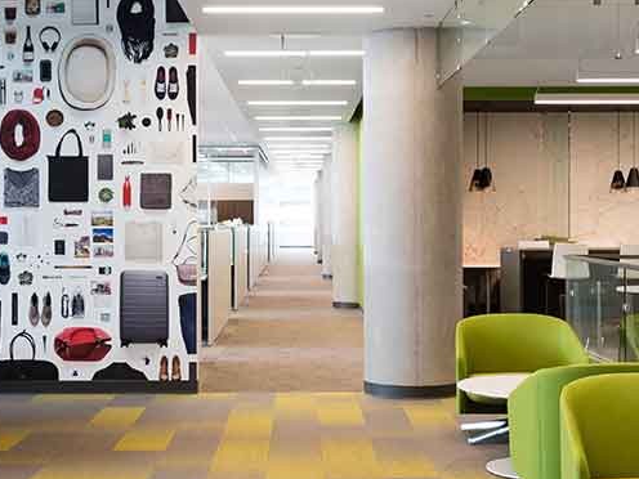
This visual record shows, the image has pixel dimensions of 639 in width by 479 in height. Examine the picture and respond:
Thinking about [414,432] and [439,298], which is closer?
[414,432]

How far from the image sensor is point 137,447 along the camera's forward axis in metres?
7.41

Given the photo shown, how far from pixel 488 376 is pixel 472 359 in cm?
26

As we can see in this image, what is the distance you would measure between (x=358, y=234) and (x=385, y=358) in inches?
355

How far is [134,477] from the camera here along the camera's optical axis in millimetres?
6580

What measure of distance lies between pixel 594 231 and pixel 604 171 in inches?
35.1

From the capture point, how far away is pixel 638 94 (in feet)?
56.9

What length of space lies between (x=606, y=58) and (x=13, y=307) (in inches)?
329

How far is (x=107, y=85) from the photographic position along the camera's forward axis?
9.43 metres

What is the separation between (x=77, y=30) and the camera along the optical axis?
9.39m

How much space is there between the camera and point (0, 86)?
9393 millimetres

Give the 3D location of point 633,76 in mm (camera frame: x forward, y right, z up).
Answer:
(15023, 3834, 1994)

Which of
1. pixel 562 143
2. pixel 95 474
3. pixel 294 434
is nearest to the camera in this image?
pixel 95 474

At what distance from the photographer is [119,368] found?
9498 mm

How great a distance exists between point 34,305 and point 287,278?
1714cm

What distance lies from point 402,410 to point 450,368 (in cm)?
85

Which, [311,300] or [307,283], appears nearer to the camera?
[311,300]

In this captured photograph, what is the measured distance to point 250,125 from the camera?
2041cm

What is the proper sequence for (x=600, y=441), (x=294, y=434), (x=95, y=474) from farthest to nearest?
(x=294, y=434) > (x=95, y=474) > (x=600, y=441)

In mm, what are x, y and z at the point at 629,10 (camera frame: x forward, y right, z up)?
(11725, 2957, 2185)

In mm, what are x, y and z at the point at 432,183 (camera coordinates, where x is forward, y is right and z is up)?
(9596, 881, 439)

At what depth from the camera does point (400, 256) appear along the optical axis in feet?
31.5
